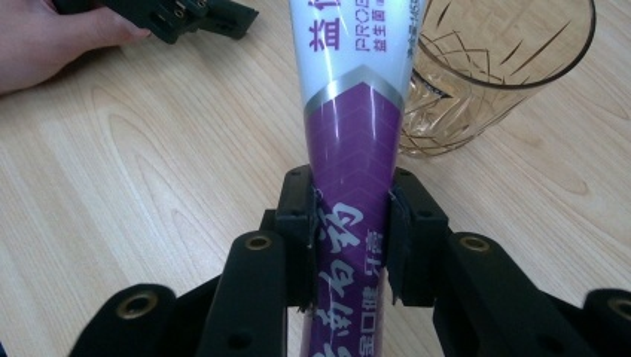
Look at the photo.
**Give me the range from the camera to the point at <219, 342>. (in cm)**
4.7 centimeters or so.

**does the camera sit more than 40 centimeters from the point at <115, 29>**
No.

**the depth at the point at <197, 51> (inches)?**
It's roughly 9.6 inches from the lens.

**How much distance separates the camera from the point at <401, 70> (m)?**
That's 0.080 meters.

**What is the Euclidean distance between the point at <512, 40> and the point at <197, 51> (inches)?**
It's about 8.3 inches.

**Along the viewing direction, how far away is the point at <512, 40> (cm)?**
It's roughly 17.5 centimeters from the lens.

